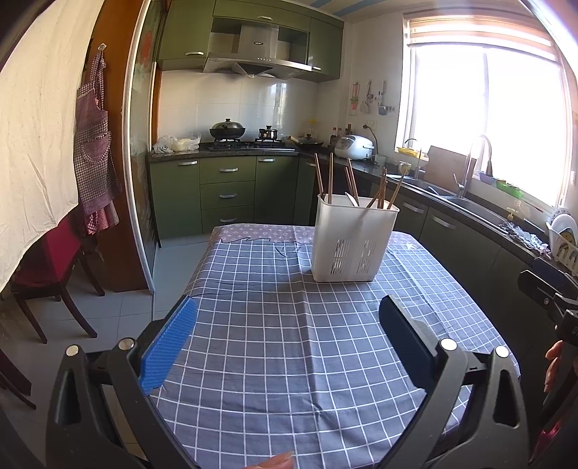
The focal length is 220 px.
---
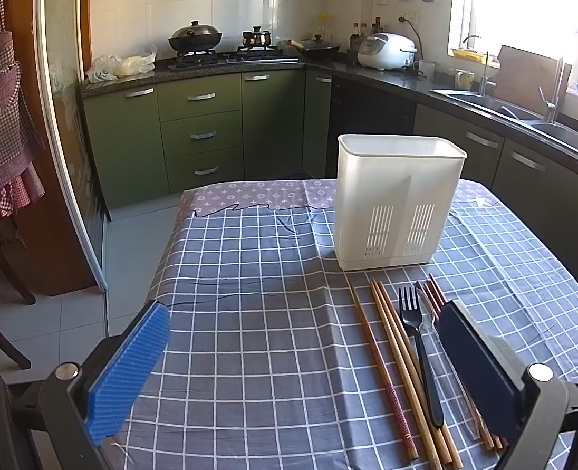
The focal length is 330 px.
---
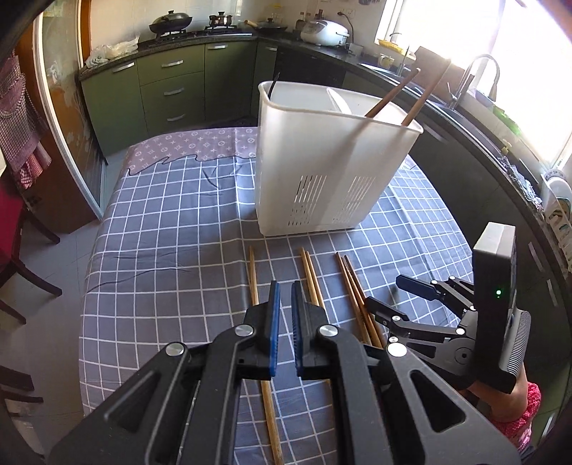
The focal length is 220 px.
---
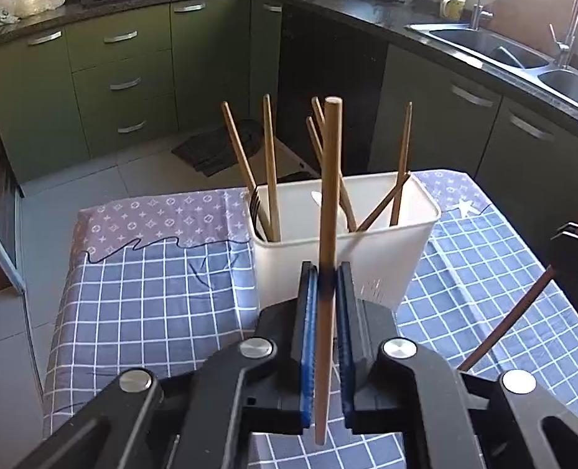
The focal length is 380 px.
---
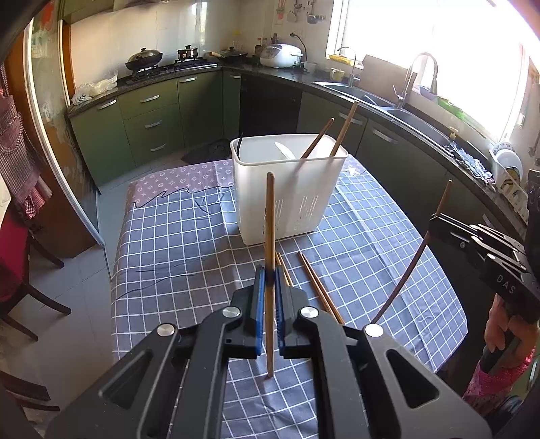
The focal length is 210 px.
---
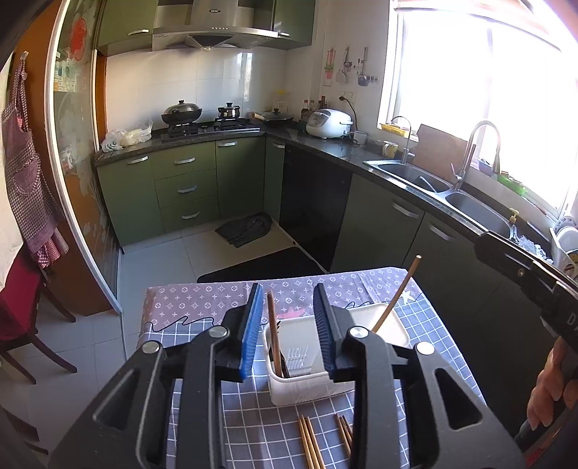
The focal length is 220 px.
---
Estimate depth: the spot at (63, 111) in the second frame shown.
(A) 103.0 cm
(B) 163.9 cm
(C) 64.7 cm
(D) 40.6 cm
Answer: A
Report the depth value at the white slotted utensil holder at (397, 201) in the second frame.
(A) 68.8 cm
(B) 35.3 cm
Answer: B
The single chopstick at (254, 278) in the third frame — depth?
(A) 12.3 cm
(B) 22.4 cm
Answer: B
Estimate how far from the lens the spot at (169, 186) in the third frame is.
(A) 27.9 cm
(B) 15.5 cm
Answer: A
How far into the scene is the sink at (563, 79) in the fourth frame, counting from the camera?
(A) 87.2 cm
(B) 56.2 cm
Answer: A
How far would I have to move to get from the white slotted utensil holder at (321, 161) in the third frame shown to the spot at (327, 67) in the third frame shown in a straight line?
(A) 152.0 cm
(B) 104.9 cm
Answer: B
